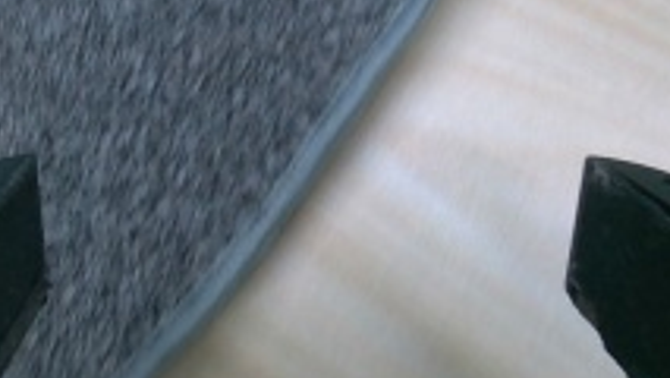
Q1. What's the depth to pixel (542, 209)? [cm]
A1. 14 cm.

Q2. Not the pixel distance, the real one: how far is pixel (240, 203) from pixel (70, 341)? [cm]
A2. 4 cm.

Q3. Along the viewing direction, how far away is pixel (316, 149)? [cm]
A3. 14 cm.

